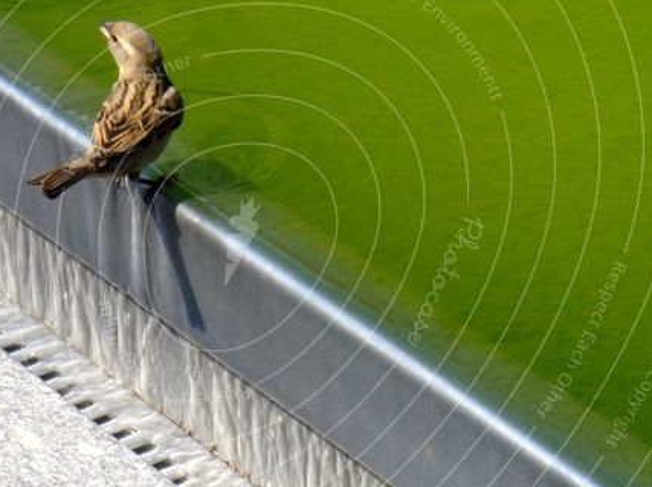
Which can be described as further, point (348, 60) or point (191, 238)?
point (348, 60)

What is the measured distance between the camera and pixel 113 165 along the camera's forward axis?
3.64 metres

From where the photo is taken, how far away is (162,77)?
12.2 feet

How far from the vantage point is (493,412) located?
3.23 metres

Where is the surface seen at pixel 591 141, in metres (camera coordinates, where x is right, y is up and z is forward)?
(0.50, 0.19, 4.11)

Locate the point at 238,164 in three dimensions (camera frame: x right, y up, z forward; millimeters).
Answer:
(-160, 146, 3959)

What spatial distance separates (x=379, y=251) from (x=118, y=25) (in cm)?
62

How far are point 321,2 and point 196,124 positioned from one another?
616 mm

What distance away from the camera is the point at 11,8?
4.46m

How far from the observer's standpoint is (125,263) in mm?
3871

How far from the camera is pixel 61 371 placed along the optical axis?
4.04m

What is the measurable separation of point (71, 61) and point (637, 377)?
1.39 m

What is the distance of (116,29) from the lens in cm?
384

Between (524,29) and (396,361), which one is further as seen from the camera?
(524,29)

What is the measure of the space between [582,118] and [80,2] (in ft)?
3.64

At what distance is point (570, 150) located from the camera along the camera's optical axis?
13.4ft

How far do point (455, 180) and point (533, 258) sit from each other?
0.93ft

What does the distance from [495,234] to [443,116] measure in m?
0.42

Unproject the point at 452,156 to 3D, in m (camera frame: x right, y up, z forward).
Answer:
(0.24, 0.16, 4.06)

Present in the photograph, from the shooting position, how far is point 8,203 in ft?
13.5
